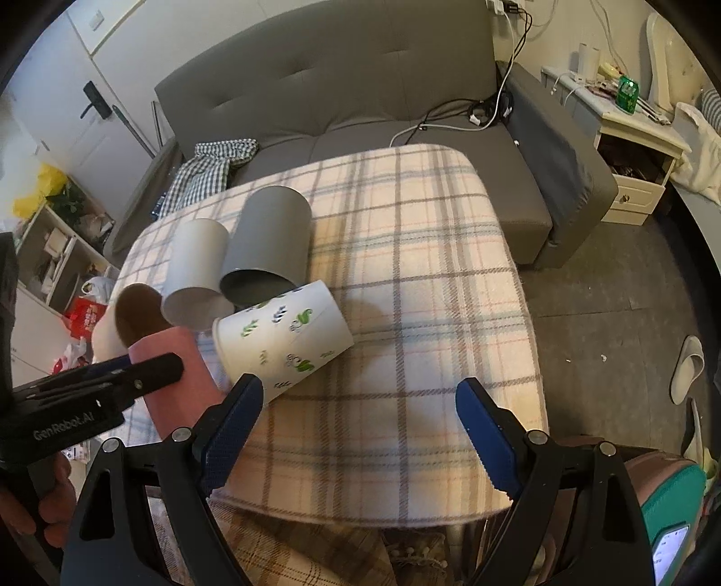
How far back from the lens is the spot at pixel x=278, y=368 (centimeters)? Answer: 16.6 cm
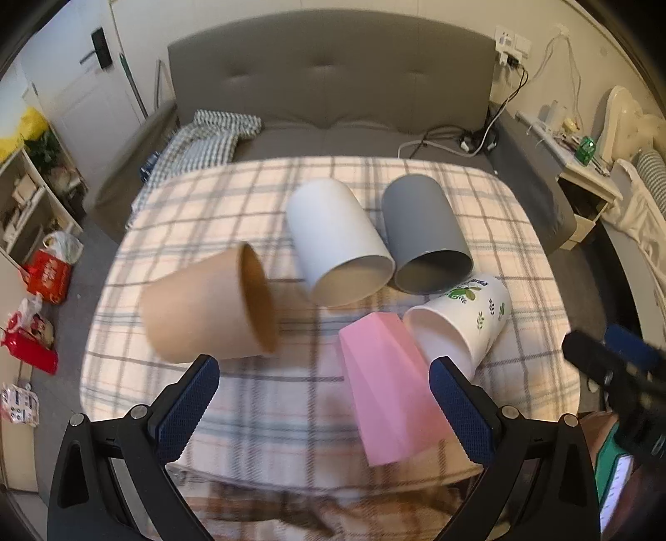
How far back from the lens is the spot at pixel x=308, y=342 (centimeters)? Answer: 21.5 cm
